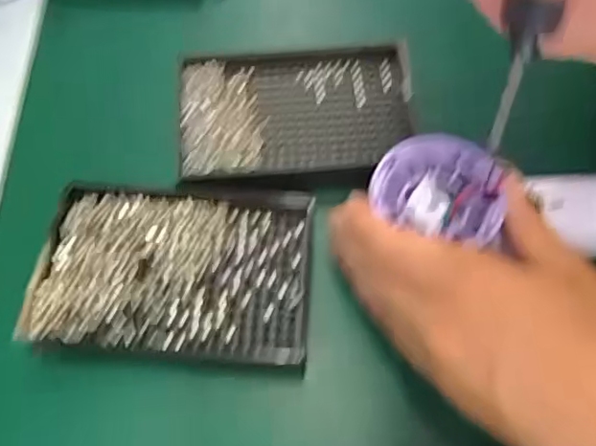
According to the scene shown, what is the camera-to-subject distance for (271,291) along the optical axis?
31.1 centimetres

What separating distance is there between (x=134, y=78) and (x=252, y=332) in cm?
25.5

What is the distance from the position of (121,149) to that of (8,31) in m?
0.12

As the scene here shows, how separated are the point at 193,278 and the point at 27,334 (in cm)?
8.4

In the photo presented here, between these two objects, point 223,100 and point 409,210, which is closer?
point 409,210

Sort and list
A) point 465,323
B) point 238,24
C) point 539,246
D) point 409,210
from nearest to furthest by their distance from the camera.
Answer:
point 465,323
point 539,246
point 409,210
point 238,24

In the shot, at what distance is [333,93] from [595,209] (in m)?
0.16

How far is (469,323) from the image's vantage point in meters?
0.24

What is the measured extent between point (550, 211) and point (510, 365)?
0.10 meters

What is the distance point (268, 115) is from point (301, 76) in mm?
37

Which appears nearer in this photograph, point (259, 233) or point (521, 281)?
point (521, 281)

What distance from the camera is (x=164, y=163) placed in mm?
503

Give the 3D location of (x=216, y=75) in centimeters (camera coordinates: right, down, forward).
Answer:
(-5.0, -9.1, 37.1)

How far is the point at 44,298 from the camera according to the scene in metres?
0.30

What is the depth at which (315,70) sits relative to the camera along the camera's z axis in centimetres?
38.0

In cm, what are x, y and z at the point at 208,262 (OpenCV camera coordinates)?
(-4.7, 2.1, 31.7)

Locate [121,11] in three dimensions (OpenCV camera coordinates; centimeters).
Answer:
(-12.5, -15.0, 42.8)

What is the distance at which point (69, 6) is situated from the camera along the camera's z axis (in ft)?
1.38

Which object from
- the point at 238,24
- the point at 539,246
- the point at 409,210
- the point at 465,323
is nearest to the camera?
the point at 465,323

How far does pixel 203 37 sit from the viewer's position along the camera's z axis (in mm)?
448

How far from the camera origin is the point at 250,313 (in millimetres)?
306

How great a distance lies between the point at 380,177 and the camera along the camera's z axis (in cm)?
29.7
